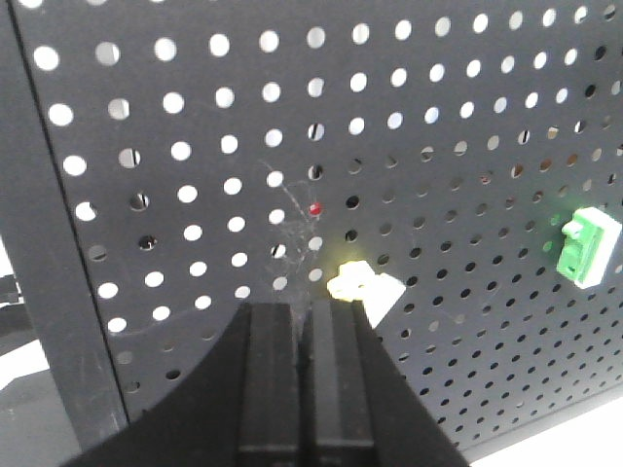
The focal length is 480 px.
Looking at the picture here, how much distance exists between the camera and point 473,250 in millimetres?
224

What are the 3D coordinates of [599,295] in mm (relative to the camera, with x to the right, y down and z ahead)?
(175, 48, 282)

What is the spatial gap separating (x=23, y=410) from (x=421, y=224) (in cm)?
22.7

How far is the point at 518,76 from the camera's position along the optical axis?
0.616 ft

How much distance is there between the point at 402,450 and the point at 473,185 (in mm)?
158

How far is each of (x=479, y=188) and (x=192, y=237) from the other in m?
0.123

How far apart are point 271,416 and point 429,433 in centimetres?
2.4

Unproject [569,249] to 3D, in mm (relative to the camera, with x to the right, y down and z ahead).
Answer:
(135, 19, 242)

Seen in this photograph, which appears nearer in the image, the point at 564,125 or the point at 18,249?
the point at 18,249

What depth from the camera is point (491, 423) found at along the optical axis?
30.4cm

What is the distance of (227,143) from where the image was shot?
160 mm

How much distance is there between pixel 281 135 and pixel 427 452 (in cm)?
11.8

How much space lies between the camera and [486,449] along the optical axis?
1.045ft

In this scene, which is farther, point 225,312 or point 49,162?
point 225,312

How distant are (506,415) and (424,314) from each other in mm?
130

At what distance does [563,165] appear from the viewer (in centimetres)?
22.0

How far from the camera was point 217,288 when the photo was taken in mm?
184

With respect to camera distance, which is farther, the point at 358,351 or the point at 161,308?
the point at 161,308

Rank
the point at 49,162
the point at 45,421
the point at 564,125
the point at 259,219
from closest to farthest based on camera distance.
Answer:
1. the point at 49,162
2. the point at 259,219
3. the point at 564,125
4. the point at 45,421

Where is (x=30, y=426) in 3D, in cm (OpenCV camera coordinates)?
(-14.1, 11.2, 25.1)

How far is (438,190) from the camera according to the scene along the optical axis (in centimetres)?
20.0

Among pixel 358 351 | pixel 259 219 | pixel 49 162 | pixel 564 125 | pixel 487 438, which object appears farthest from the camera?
pixel 487 438

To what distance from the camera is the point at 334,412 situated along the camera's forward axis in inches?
2.98
